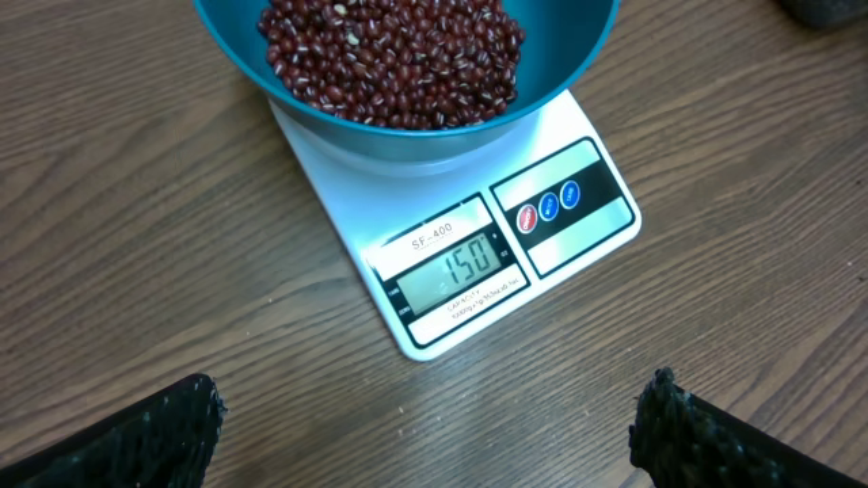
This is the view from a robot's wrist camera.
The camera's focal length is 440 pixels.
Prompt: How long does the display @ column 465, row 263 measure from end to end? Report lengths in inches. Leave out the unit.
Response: 2.0

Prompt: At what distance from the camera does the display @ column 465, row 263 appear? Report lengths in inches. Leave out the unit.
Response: 8.9

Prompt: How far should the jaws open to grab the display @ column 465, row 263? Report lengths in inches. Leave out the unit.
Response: 0.8

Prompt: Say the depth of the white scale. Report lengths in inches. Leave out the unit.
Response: 9.0

